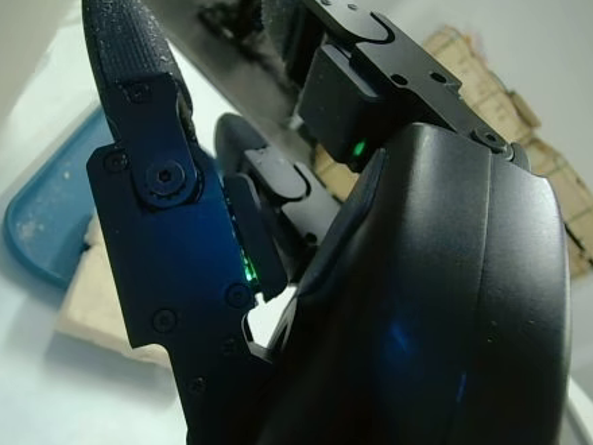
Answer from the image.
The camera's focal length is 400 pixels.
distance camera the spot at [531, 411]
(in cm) Maybe 5.5cm.
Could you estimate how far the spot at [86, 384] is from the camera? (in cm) It's roughly 21.1cm from the lens.
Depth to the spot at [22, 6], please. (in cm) Close to 15.8cm.
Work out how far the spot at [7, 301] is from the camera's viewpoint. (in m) 0.204m or so.
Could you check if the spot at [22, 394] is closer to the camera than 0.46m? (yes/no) yes
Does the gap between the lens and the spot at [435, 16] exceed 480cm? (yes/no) no
